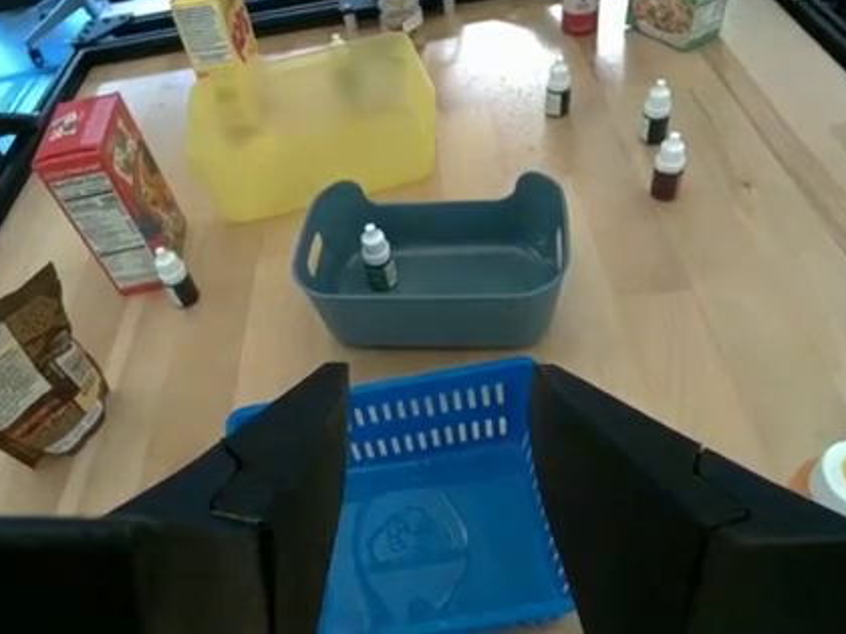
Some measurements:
> If x runs from the photo's left edge rightward, is the small bottle at pixel (172, 270)'s x minus the brown packet at pixel (11, 373)'s x positive?
yes
> To push the small bottle at pixel (172, 270) closer to the brown packet at pixel (11, 373), which way in the camera image should the gripper shove it, right or left?
left
> If the image is revealed gradually from the bottom up, which of the small bottle at pixel (172, 270) or the brown packet at pixel (11, 373) appears first?
the brown packet
